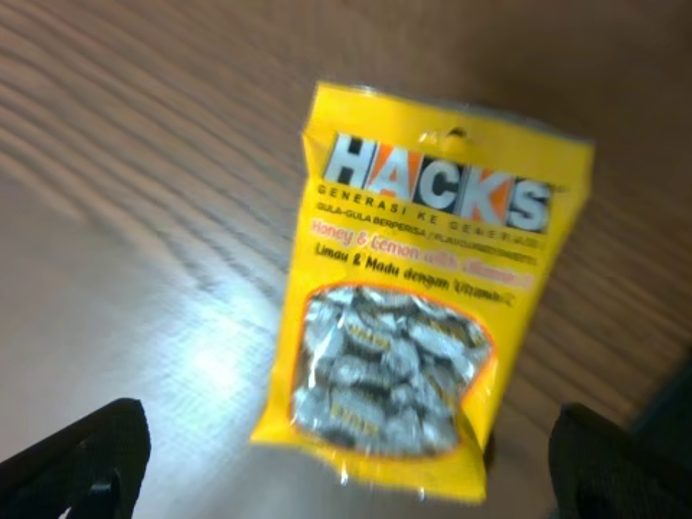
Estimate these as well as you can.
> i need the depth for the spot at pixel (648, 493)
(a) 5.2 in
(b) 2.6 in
(b) 2.6 in
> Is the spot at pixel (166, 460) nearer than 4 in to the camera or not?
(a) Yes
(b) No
(b) No
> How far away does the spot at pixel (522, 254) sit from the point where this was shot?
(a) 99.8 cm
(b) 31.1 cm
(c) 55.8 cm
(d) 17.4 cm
(d) 17.4 cm
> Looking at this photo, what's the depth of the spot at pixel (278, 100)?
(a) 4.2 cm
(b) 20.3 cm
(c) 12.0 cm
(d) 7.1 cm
(b) 20.3 cm
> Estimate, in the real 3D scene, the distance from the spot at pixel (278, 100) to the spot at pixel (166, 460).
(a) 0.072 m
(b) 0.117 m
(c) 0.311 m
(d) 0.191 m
(d) 0.191 m
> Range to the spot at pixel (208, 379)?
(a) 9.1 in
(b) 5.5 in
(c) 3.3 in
(a) 9.1 in
